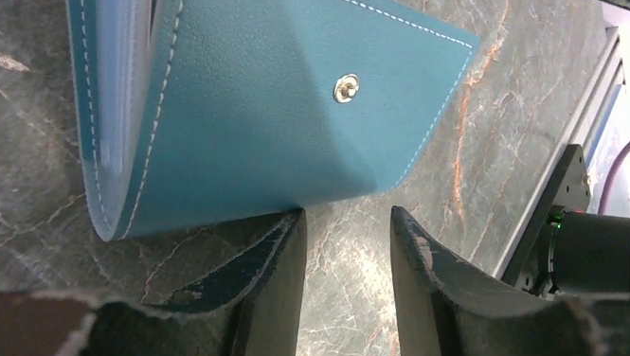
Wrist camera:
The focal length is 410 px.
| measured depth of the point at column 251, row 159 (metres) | 0.108 |
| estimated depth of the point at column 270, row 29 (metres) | 0.088 |
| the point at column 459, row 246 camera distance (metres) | 0.232 |
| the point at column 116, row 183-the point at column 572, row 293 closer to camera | point at column 116, row 183 |
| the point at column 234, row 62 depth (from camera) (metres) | 0.088 |
